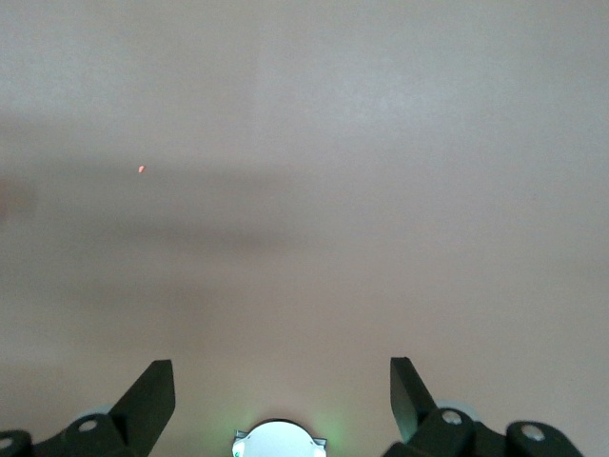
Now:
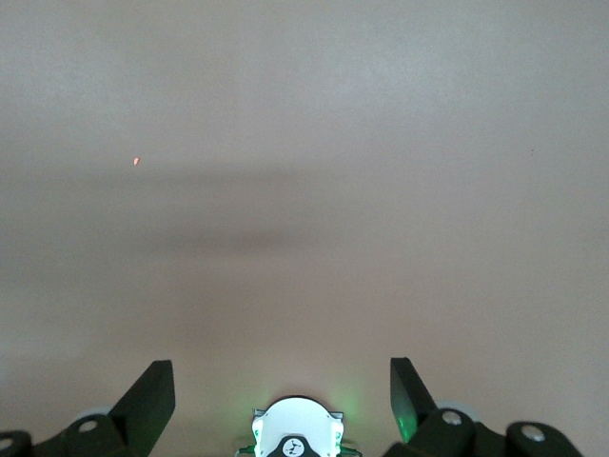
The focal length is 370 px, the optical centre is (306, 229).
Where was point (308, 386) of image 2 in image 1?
[293, 409]
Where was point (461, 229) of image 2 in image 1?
[460, 265]
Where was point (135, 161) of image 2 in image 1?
[140, 169]
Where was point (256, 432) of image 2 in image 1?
[236, 455]
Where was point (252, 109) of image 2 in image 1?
[266, 128]
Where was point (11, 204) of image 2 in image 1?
[3, 200]
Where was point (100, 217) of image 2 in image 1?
[96, 222]
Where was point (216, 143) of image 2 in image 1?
[225, 158]
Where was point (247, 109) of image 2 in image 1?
[261, 128]
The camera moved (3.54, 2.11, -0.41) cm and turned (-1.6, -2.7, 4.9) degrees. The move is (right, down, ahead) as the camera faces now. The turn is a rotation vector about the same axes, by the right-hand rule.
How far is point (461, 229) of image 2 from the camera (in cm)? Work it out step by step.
In image 1: (460, 265)
Lens distortion: small
Without the rotation = (460, 265) rotated by (1.6, 2.7, -4.9) degrees = (483, 241)
Shift in x = 483 − 461 = 22 px
Pixels from centre = 483 − 306 = 177 px
Depth = (focal length × move right − pixels from centre × move ahead) ÷ shift = (370 × 3.54 − 177 × (-0.41)) ÷ 22 = (1309.8 − (-72.57)) ÷ 22 = 1382.37 ÷ 22 = 62.8 cm
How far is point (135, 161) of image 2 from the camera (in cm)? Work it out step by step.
In image 1: (140, 169)
Lens distortion: small
Without the rotation = (140, 169) rotated by (1.6, 2.7, -4.9) degrees = (155, 173)
Shift in x = 155 − 135 = 20 px
Pixels from centre = 155 − 306 = -151 px
Depth = (focal length × move right − pixels from centre × move ahead) ÷ shift = (370 × 3.54 − (-151) × (-0.41)) ÷ 20 = (1309.8 − 61.91) ÷ 20 = 1247.89 ÷ 20 = 62.4 cm
